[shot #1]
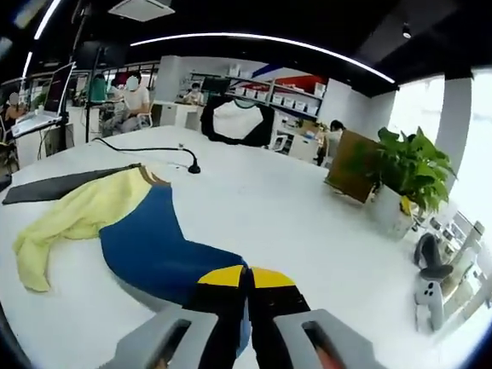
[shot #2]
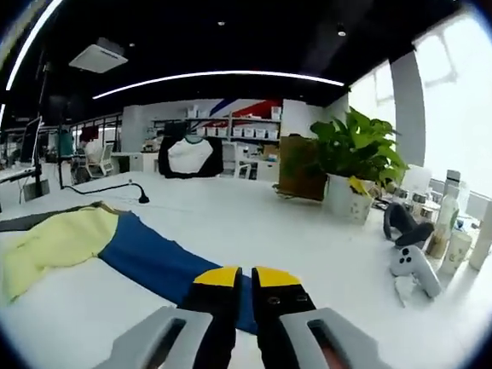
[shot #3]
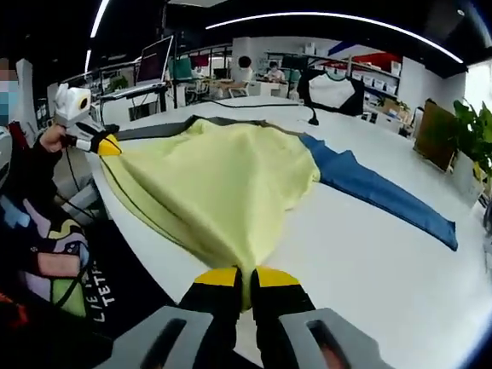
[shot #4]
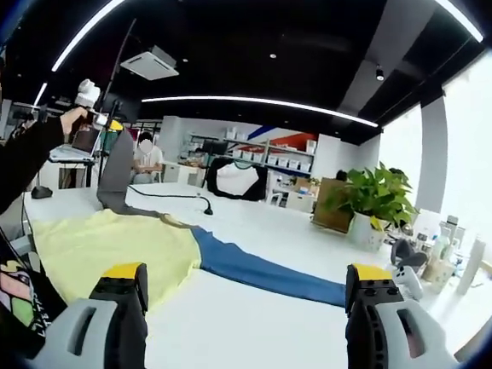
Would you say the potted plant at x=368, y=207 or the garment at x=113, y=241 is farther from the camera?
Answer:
The potted plant.
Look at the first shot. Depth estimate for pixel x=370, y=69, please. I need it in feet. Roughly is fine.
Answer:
8 ft.
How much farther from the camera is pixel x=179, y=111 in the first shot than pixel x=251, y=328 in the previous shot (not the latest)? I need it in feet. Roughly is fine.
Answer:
10 ft.
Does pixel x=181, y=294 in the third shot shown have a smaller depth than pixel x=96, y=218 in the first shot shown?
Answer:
Yep.
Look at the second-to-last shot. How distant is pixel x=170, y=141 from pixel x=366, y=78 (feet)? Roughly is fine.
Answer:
17 ft.
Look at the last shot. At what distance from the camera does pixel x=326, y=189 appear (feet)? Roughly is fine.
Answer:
3 ft.
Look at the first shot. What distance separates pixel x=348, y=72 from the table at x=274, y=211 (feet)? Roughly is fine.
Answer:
17 ft.
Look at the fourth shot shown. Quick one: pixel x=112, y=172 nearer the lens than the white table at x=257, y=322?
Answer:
Nope.
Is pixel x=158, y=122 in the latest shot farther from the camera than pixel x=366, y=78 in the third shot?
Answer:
Yep.
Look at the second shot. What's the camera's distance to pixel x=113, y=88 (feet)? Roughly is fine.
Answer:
12 ft.
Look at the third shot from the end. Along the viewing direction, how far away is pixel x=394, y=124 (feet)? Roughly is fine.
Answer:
6 ft.
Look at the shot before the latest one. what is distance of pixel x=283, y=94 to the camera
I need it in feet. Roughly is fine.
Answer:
12 ft.
